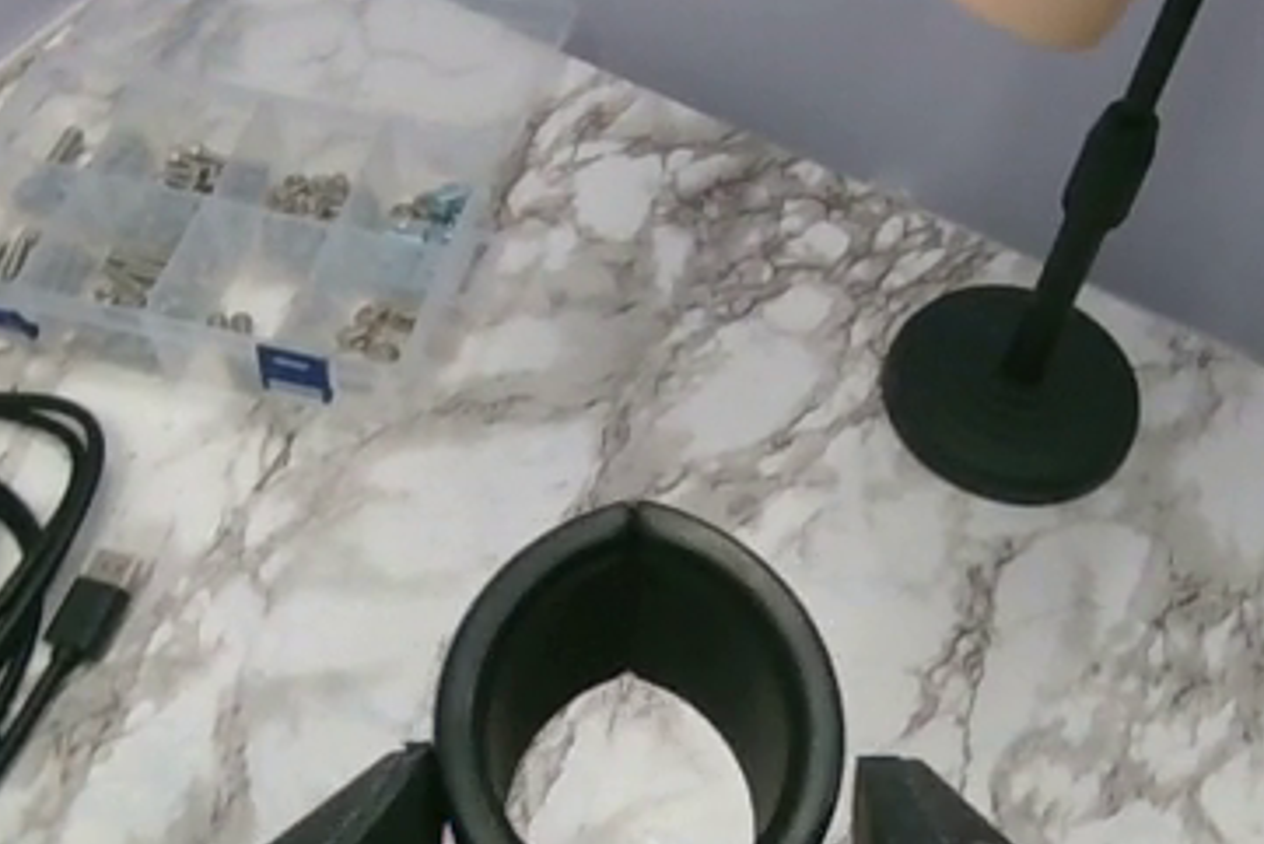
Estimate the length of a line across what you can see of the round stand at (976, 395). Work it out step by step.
Physical span ≈ 10.9 cm
Edges: (884, 395), (1136, 395)
Span in pixels = 1136 - 884 = 252 px
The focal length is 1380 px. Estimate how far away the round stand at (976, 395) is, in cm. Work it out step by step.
Distance = focal length × physical span / span in pixels = 1380 × 10.9 / 252 = 59.7 cm
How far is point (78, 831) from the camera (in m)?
0.45
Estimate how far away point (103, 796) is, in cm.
45.9
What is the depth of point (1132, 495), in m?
0.57
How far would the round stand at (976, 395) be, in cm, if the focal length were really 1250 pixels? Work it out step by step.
Distance = focal length × physical span / span in pixels = 1250 × 10.9 / 252 = 54.1 cm
